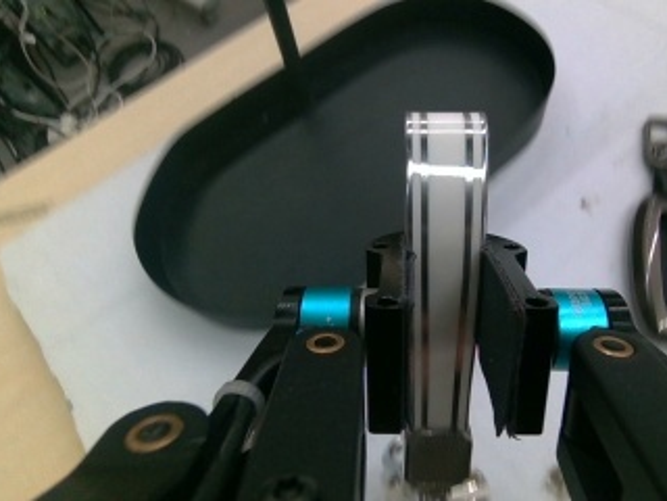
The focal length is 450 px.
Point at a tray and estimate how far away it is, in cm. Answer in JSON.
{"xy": [274, 195], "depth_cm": 29.8}
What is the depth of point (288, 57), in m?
0.29
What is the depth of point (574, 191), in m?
0.28
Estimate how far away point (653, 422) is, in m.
0.06
